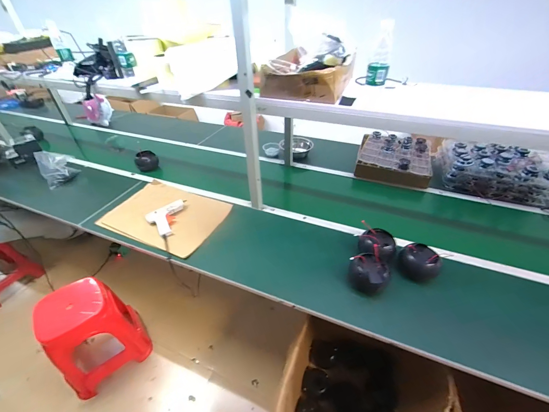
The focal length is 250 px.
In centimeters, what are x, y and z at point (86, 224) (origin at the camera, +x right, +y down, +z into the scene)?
(-88.3, 8.9, 119.4)

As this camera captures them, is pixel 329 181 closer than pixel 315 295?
No

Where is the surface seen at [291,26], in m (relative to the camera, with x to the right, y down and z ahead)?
(0.073, -0.771, 1.095)

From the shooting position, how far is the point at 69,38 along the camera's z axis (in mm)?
1243

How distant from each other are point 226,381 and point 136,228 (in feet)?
3.096

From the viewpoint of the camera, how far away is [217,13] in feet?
3.375

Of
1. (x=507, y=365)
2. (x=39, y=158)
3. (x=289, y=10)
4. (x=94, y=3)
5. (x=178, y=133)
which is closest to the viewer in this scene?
(x=507, y=365)

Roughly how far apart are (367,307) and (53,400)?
157.1cm

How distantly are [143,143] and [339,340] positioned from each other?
1535mm

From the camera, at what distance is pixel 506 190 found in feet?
4.036

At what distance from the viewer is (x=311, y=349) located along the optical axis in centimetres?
133.9

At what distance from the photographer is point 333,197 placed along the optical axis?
1542mm

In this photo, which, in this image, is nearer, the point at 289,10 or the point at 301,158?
the point at 289,10

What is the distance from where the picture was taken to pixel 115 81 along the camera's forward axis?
3.805 ft

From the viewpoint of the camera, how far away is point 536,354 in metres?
0.802

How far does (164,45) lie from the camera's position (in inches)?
46.07

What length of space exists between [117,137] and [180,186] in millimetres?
1411

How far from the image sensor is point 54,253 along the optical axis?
181.5 centimetres

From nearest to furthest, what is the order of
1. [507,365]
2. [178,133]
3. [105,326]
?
1. [507,365]
2. [105,326]
3. [178,133]

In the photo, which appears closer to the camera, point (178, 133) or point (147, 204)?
point (147, 204)

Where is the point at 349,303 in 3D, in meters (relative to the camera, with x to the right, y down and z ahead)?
(0.315, 0.406, 1.062)

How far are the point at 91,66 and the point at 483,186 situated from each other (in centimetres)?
197.3

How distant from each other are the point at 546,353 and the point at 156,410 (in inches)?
60.54
